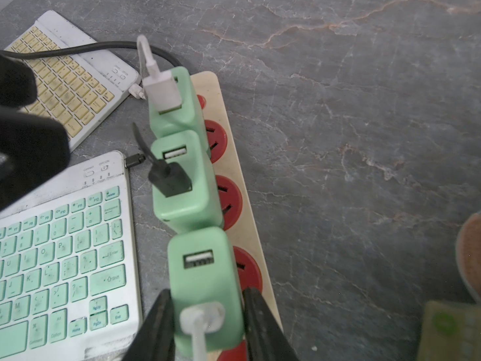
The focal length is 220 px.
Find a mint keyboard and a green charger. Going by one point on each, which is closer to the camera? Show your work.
Mint keyboard: at (25, 287), depth: about 17.9 cm
Green charger: at (203, 267), depth: about 8.6 cm
Comparison: 8.6 < 17.9
Closer to the camera: green charger
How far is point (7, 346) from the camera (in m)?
0.165
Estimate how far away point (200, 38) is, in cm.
25.2
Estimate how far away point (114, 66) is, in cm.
25.7
